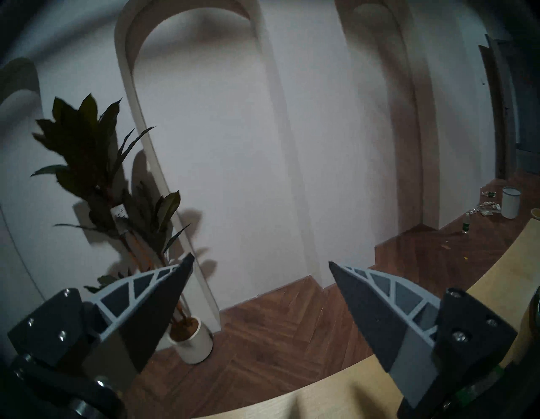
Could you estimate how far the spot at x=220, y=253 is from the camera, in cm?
Around 146.4 cm.
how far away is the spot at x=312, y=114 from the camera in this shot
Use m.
Roughly 1.175 m from the viewpoint.
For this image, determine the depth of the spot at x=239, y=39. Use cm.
Roughly 113.6 cm.
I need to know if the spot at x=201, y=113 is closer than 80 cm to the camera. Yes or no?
no
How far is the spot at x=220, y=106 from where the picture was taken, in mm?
1216 mm from the camera.
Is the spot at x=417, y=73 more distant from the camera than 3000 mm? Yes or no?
no
